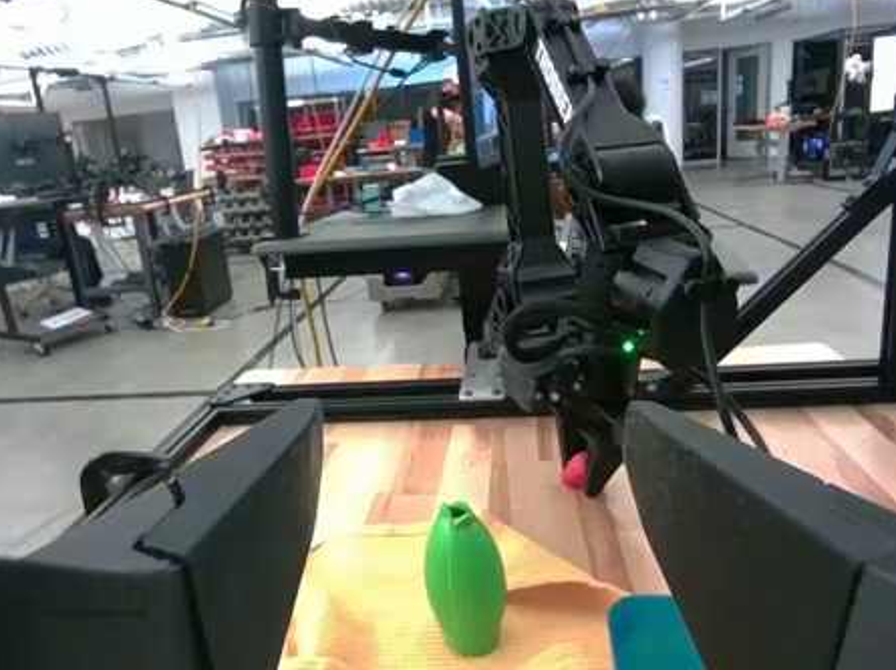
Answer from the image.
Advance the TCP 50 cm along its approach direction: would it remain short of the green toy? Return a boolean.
false
